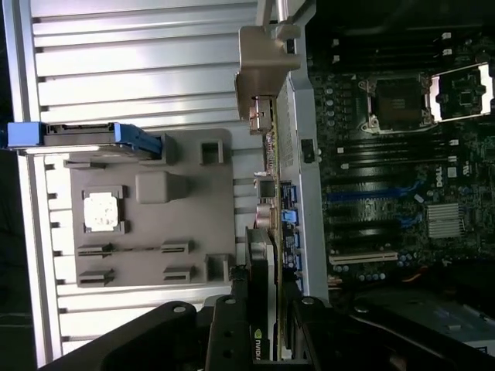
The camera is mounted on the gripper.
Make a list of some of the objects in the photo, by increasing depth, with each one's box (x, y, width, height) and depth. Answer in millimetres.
1. silver computer processor: [84, 192, 35, 40]; 393 mm
2. black computer motherboard: [308, 29, 187, 257]; 396 mm
3. gray plastic tray: [68, 129, 167, 158]; 411 mm

